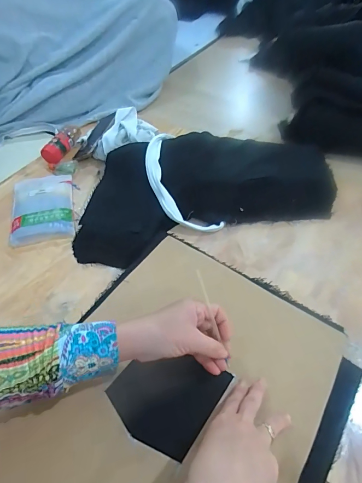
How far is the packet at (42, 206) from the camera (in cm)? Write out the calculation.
Endpoints: (42, 177), (42, 240)
Actual size ~ 12.5 cm
Size in pixels = 240 - 177 = 63 px
Focal length ~ 310 px
Distance from the camera = focal length * actual size / size in pixels = 310 * 12.5 / 63 = 61.5 cm
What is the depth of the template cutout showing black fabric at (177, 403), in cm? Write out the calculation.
Endpoints: (190, 356), (138, 441)
Actual size ~ 12.2 cm
Size in pixels = sqrt((190 - 138)**2 + (441 - 356)**2) = 100 px
Distance from the camera = focal length * actual size / size in pixels = 310 * 12.2 / 100 = 37.8 cm
